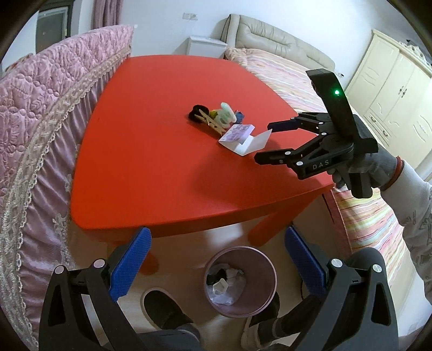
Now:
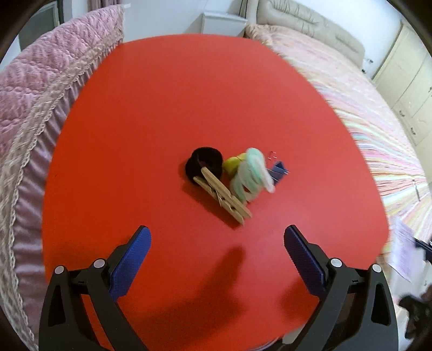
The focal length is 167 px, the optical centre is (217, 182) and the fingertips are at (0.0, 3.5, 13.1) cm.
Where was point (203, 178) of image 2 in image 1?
[200, 115]
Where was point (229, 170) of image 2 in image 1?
[212, 115]
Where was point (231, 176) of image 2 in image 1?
[214, 116]
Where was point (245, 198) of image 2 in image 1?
[222, 126]
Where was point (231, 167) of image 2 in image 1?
[213, 113]
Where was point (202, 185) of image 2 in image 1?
[200, 117]
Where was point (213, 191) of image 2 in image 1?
[205, 120]
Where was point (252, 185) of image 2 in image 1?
[226, 118]
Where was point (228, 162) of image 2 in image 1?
[212, 112]
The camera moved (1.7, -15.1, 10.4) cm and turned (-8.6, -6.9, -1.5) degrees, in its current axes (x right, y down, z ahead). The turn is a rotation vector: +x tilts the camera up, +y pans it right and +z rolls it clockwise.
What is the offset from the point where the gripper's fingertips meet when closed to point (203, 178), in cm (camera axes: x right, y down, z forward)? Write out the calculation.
In image 1: (200, 115)
Lens distortion: too large to triangulate
Depth by eye ≈ 14.7 cm
Right of the camera = (x − centre x) × depth ÷ focal length = (203 − 217) × 14.7 ÷ 167 = -1.2 cm
Down from the camera = (y − centre y) × depth ÷ focal length = (178 − 182) × 14.7 ÷ 167 = -0.4 cm
From the fingertips = (right, down, depth) − fingertips = (-1.2, -0.4, 14.7) − (0.0, 3.5, 13.1) = (-1.2, -3.9, 1.6) cm
Would the fingertips close on that exact spot? no
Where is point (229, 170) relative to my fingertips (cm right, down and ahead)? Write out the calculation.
In image 1: (212, 115)
Lens distortion: too large to triangulate
Depth by eye ≈ 15.5 cm
Right of the camera = (x − centre x) × depth ÷ focal length = (229 − 217) × 15.5 ÷ 167 = 1.1 cm
Down from the camera = (y − centre y) × depth ÷ focal length = (170 − 182) × 15.5 ÷ 167 = -1.1 cm
From the fingertips = (right, down, depth) − fingertips = (1.1, -1.1, 15.5) − (0.0, 3.5, 13.1) = (1.1, -4.6, 2.4) cm
Would the fingertips close on that exact spot? no
